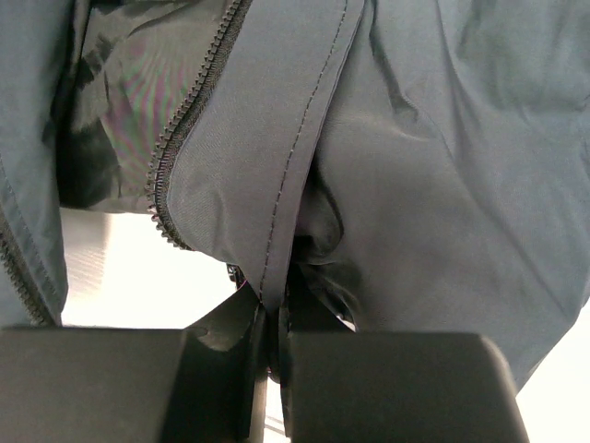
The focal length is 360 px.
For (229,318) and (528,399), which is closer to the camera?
(229,318)

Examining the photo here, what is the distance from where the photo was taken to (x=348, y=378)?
0.032 m

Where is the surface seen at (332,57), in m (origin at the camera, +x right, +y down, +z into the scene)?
(0.014, -0.063, 0.134)

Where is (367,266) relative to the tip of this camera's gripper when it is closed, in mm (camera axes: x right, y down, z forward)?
(38, 1, 10)

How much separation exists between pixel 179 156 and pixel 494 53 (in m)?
0.138

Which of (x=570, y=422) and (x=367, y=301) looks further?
(x=570, y=422)

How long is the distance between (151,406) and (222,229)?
0.099m

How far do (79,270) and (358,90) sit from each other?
0.708 ft

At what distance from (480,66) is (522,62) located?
0.018 meters

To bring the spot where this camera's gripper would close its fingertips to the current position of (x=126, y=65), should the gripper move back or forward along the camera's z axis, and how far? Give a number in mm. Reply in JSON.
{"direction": "forward", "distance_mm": 31}

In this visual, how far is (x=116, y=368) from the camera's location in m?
0.032

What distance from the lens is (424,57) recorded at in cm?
15.1

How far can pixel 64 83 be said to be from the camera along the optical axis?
201 millimetres

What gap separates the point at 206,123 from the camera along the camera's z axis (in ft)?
0.418

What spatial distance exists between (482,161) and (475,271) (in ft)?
0.160

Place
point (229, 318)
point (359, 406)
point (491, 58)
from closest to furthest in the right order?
point (359, 406) < point (229, 318) < point (491, 58)

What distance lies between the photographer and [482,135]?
0.507 ft

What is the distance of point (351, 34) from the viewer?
0.138 m

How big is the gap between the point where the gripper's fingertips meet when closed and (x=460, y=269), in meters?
0.081

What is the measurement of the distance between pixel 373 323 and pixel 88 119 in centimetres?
18.7

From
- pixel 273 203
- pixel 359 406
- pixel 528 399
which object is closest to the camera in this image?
pixel 359 406

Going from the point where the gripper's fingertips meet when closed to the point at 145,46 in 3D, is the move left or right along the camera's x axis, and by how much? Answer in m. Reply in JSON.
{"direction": "left", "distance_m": 0.068}

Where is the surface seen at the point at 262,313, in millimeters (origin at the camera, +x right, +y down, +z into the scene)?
(-8, 22, 91)

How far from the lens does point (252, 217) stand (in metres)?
0.122

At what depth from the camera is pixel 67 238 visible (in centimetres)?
23.5

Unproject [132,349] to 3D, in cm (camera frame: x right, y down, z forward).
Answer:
(-1.5, 1.1, 3.3)

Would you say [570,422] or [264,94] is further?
[570,422]
